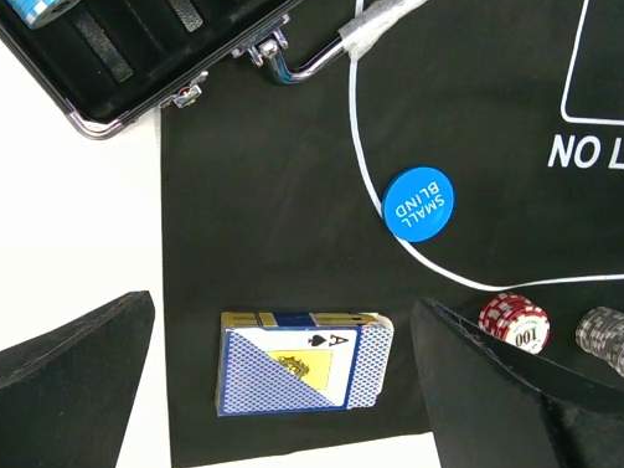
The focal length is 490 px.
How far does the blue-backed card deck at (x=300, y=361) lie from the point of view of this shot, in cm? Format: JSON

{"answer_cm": 31.6}

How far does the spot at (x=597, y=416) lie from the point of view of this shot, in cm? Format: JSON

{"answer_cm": 6.2}

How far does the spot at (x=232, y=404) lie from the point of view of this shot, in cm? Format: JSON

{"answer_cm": 31.1}

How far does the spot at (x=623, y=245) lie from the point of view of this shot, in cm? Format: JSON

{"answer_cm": 39.3}

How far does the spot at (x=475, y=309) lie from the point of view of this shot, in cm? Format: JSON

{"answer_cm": 37.0}

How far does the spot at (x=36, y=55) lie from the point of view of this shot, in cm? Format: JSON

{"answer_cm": 21.5}

